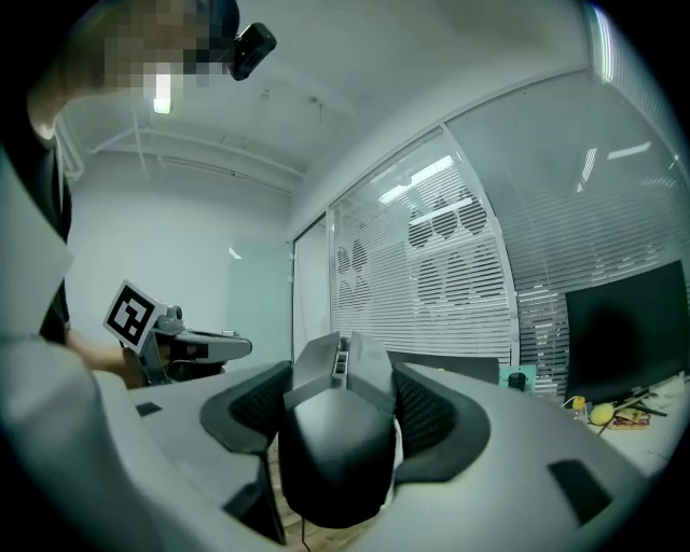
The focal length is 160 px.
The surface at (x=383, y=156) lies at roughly 1.09 m from the camera.
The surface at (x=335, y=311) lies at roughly 1.39 m from the camera.
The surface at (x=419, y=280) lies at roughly 0.86 m from the camera.
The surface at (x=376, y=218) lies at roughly 1.15 m from the camera.
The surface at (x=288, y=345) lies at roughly 1.94 m from the camera.
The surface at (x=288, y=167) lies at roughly 1.97 m from the camera.
